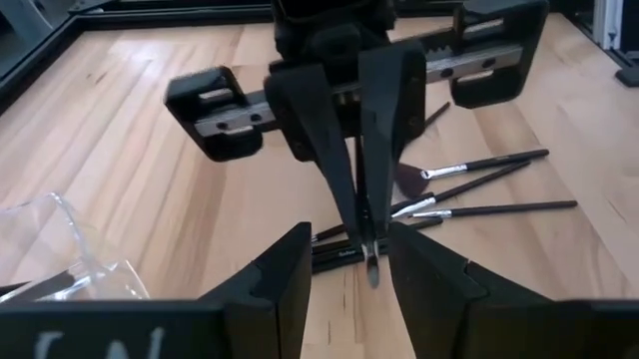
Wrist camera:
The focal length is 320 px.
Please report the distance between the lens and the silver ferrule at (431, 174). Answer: 283 millimeters
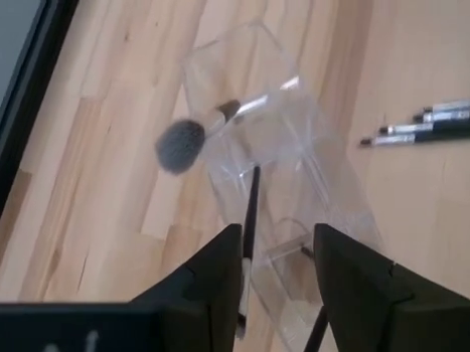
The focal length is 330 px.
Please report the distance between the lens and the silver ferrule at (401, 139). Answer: 237 millimeters
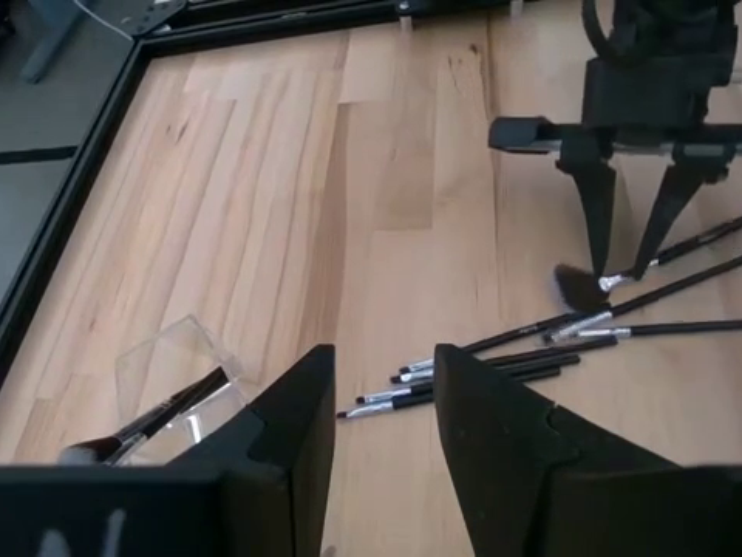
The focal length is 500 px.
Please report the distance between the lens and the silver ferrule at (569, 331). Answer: 318 millimeters
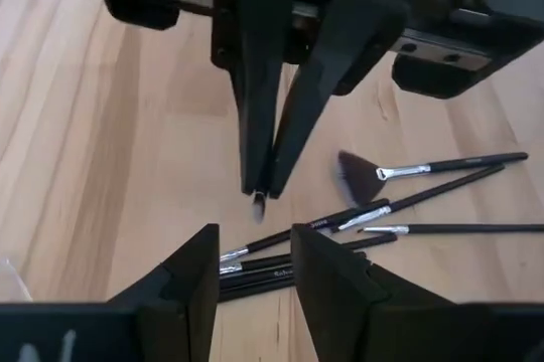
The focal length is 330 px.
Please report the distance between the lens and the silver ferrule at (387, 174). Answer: 232 millimeters
